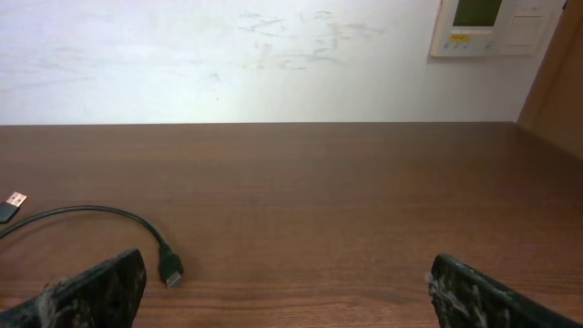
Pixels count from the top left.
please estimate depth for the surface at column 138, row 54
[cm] approx. 55.3 centimetres
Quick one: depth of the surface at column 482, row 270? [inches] approx. 12.1 inches
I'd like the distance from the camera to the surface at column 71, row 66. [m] approx. 0.556 metres
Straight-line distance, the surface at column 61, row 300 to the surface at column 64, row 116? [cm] approx. 69.0 centimetres
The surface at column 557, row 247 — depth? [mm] approx. 338 millimetres
